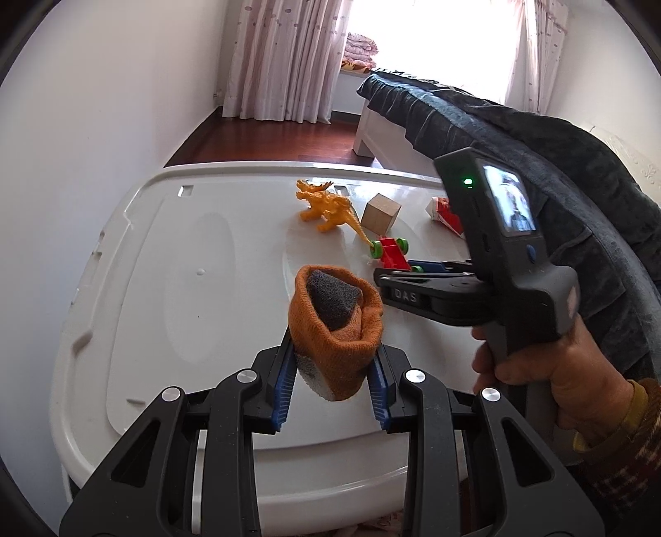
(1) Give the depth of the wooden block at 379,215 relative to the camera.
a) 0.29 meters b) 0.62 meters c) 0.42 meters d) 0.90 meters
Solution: a) 0.29 meters
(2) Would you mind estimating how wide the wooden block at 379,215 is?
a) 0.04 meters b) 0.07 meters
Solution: a) 0.04 meters
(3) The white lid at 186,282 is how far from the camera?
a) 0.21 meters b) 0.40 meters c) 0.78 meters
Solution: a) 0.21 meters
